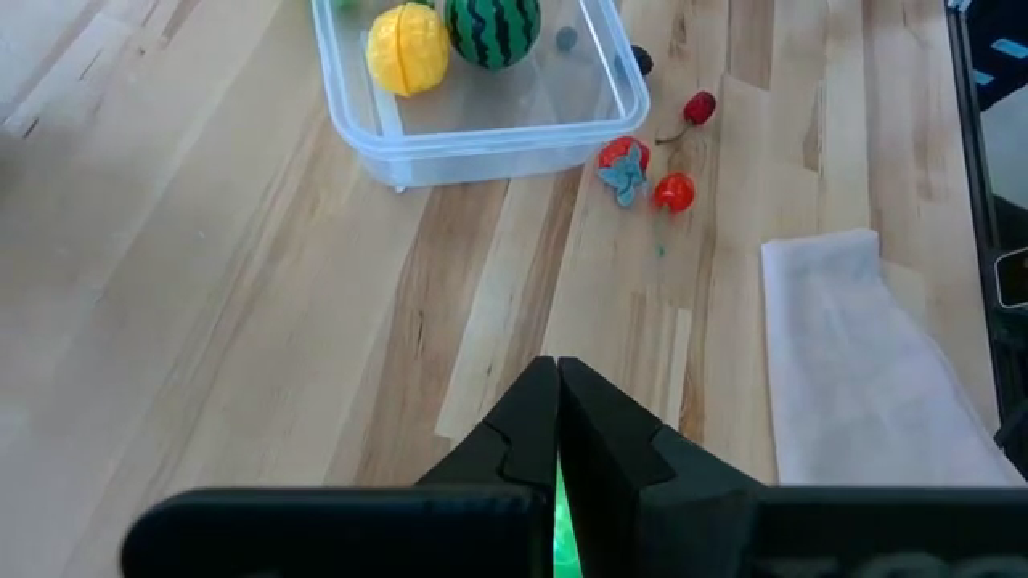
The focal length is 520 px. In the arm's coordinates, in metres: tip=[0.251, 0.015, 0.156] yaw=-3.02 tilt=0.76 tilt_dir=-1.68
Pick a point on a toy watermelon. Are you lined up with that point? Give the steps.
Toy watermelon: pixel (490, 24)
Spot straight below the gripper: (470, 455)
Gap right in the image: about -0.002 m
Gap up in the image: about 0.232 m
Image right, in the arm's axes = (cos(yaw), sin(yaw)) = (cos(-3.02), sin(-3.02)) = (-0.993, -0.121)
Image up, in the arm's axes = (-sin(yaw), cos(yaw)) = (0.121, -0.993)
Move = gap right * image right + gap up * image up = -0.002 * (-0.993, -0.121) + 0.232 * (0.121, -0.993) = (0.030, -0.230) m
Goal = tip + move = (0.251, 0.015) + (0.030, -0.230) = (0.281, -0.215) m
Length of the move = sqrt(0.030^2 + (-0.230)^2) = 0.232 m
Lined up (within 0.02 m)? 0.232 >= 0.02, so no
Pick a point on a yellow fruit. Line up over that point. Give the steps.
Yellow fruit: pixel (408, 40)
Spot straight below the gripper: (470, 455)
Gap right in the image: about -0.048 m
Gap up in the image: about 0.229 m
Image right, in the arm's axes = (cos(yaw), sin(yaw)) = (cos(-3.02), sin(-3.02)) = (-0.993, -0.121)
Image up, in the arm's axes = (-sin(yaw), cos(yaw)) = (0.121, -0.993)
Move = gap right * image right + gap up * image up = -0.048 * (-0.993, -0.121) + 0.229 * (0.121, -0.993) = (0.075, -0.222) m
Goal = tip + move = (0.251, 0.015) + (0.075, -0.222) = (0.326, -0.207) m
Length of the move = sqrt(0.075^2 + (-0.222)^2) = 0.234 m
Already lined up (within 0.02 m)? 0.234 >= 0.02, so no
